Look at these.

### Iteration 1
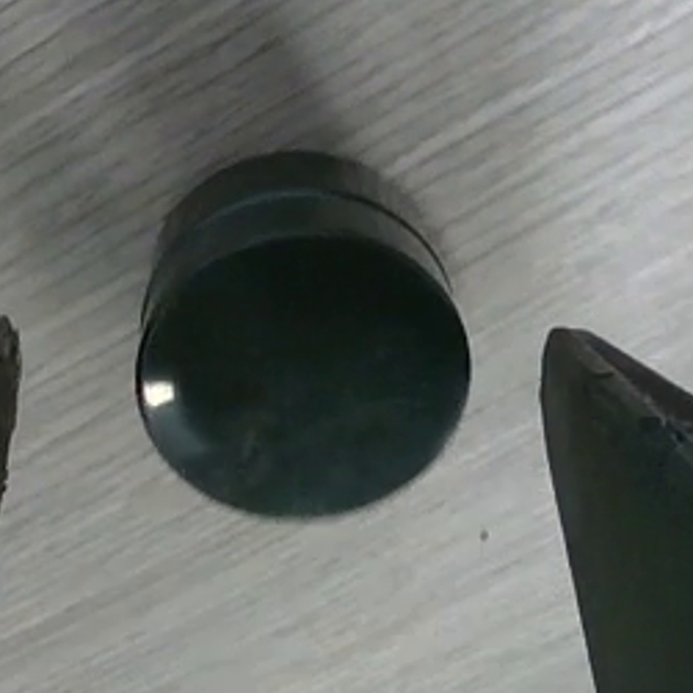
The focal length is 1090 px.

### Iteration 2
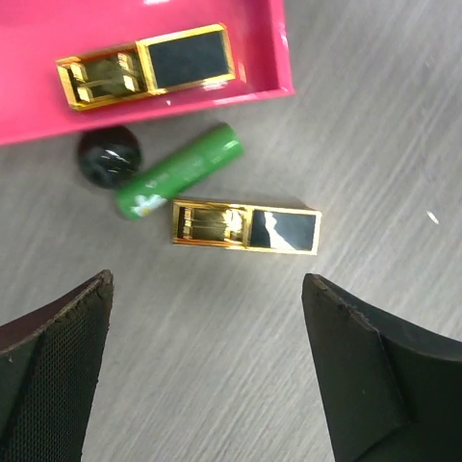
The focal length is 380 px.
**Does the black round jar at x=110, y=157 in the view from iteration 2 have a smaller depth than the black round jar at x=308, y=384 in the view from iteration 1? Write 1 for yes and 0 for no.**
0

